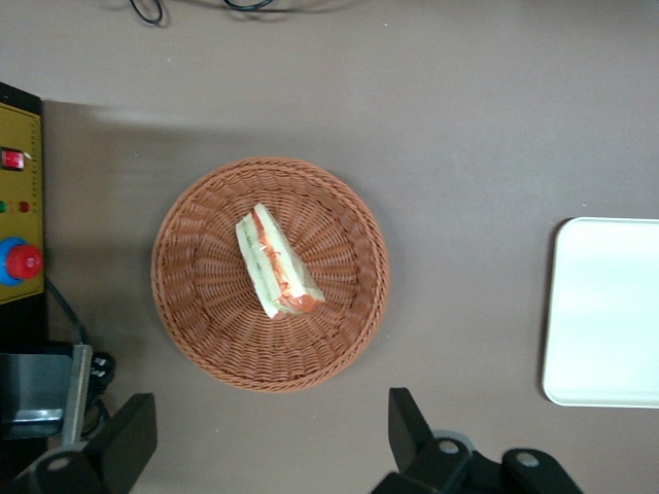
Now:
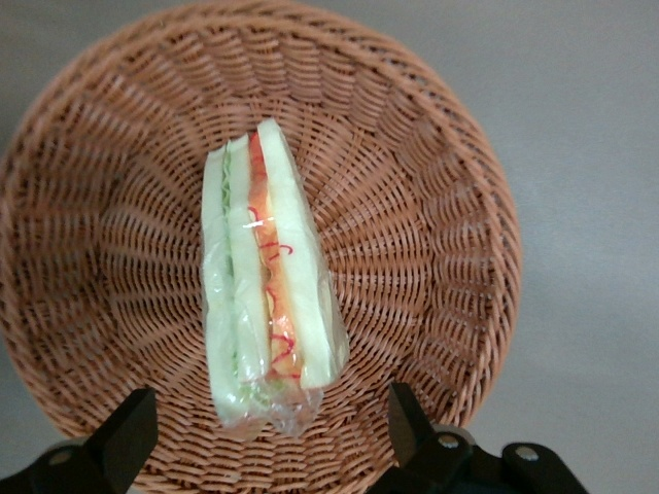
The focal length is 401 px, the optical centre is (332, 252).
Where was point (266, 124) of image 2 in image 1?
[257, 206]
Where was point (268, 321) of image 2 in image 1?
[277, 280]
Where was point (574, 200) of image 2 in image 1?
[413, 197]
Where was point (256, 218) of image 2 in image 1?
[263, 245]
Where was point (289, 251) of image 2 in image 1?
[279, 253]
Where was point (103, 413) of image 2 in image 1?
[216, 357]
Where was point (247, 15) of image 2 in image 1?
[239, 167]
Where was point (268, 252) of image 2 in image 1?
[271, 257]
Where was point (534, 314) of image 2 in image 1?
[414, 258]
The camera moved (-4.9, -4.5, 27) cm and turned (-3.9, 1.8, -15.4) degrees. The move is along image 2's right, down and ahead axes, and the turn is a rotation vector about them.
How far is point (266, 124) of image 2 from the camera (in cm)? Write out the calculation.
Match in image 1: (257, 206)
Lens distortion: small
Corrected for the turn = (257, 206) rotated by (3.9, -1.8, 15.4) degrees = (262, 158)
Disparity in y = 158 - 124 = 34 px
Pixels from centre = 158 - 252 = -94 px
Depth = (focal length * move down - pixels from centre * move ahead) / disparity = (401 * (-4.5) - (-94) * 27) / 34 = (-1804.5 - (-2538)) / 34 = 733.5 / 34 = 21.6 cm
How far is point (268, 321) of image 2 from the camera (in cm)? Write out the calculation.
Match in image 1: (277, 280)
Lens distortion: small
Corrected for the turn = (277, 280) rotated by (3.9, -1.8, 15.4) degrees = (262, 236)
Disparity in y = 236 - 321 = -85 px
Pixels from centre = 236 - 252 = -16 px
Depth = (focal length * move down - pixels from centre * move ahead) / disparity = (401 * (-4.5) - (-16) * 27) / (-85) = (-1804.5 - (-432)) / (-85) = -1372.5 / (-85) = 16.1 cm
